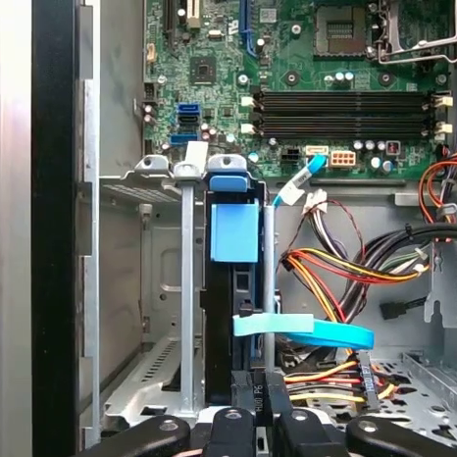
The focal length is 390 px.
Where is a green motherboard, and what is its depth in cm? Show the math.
Position in the image: (257, 90)
Opposite edges: (145, 90), (445, 90)
Span in the image = 445 - 145 = 300 px
True span: about 24.0 cm
Distance from the camera = focal length * true span / span in the image = 390 * 24.0 / 300 = 31.2 cm
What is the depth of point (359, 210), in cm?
32.3
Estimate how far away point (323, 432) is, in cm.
10.4
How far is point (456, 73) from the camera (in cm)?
31.5
